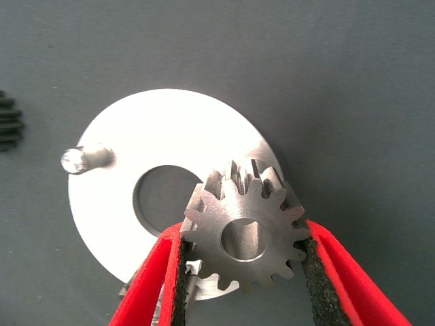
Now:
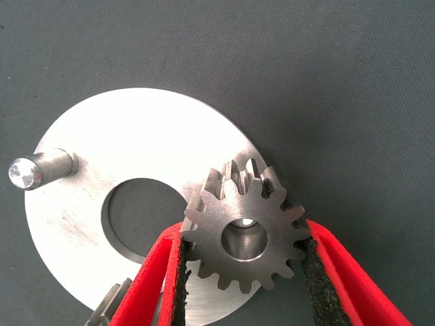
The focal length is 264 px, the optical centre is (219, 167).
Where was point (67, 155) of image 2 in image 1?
[104, 148]
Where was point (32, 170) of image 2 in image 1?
[81, 158]
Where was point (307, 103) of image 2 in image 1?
[303, 95]
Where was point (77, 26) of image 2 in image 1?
[109, 42]
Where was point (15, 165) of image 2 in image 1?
[66, 154]
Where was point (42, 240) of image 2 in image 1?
[82, 223]
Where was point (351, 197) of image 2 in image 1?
[346, 174]
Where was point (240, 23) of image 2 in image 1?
[243, 31]
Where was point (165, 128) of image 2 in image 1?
[184, 122]
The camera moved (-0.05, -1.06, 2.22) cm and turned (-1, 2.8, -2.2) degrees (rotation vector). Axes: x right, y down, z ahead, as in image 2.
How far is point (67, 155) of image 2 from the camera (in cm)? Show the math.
In image 1: (104, 148)
Lens distortion: small
Without the rotation = (104, 148) rotated by (1, -2.8, 2.2) degrees = (89, 138)
Parallax in x = 89 - 67 = 22 px
Pixels from centre = 89 - 219 = -130 px
Depth = (focal length * move right - pixels from centre * move ahead) / parallax = (264 * (-0.05) - (-130) * 2.22) / 22 = (-13.2 - (-288.6)) / 22 = 275.4 / 22 = 12.5 cm
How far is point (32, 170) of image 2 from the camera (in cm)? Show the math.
In image 1: (81, 158)
Lens distortion: small
Without the rotation = (81, 158) rotated by (1, -2.8, 2.2) degrees = (65, 147)
Parallax in x = 65 - 32 = 33 px
Pixels from centre = 65 - 219 = -154 px
Depth = (focal length * move right - pixels from centre * move ahead) / parallax = (264 * (-0.05) - (-154) * 2.22) / 33 = (-13.2 - (-341.88)) / 33 = 328.68 / 33 = 10.0 cm
